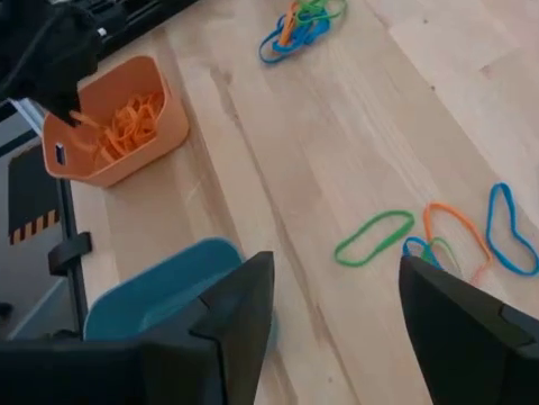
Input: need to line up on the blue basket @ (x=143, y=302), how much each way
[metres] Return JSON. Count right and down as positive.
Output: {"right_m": -0.162, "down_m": 0.149}
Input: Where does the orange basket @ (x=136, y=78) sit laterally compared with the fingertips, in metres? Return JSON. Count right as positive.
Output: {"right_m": -0.209}
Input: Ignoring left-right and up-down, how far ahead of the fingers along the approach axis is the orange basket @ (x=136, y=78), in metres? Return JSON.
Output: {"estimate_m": 0.351}
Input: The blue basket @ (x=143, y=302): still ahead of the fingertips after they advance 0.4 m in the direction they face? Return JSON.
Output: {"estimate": false}
